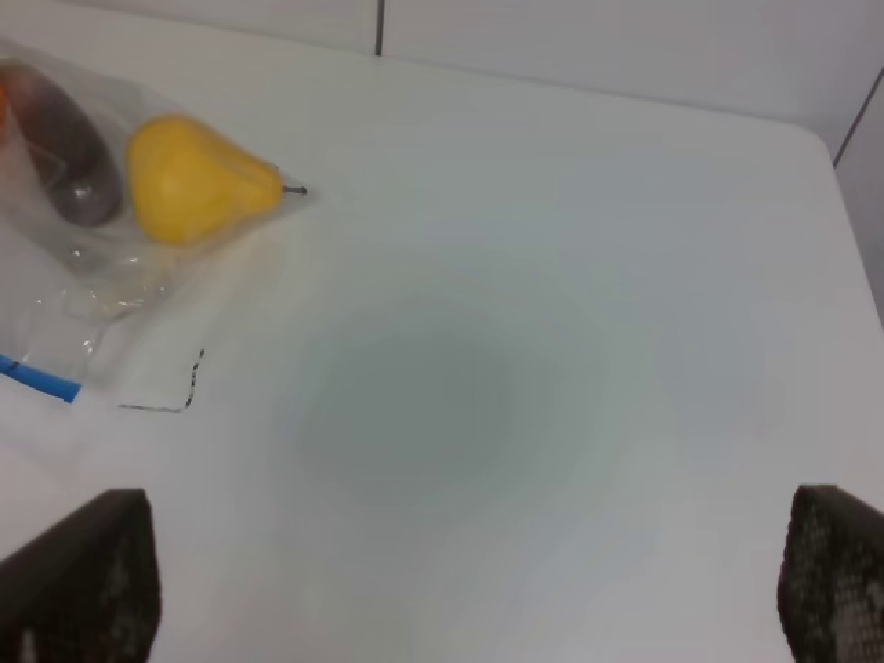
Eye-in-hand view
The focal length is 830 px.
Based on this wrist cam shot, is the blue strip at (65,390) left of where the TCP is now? yes
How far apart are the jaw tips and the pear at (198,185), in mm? around 429 millimeters
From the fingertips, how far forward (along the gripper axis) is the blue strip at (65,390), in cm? around 28.4 centimeters
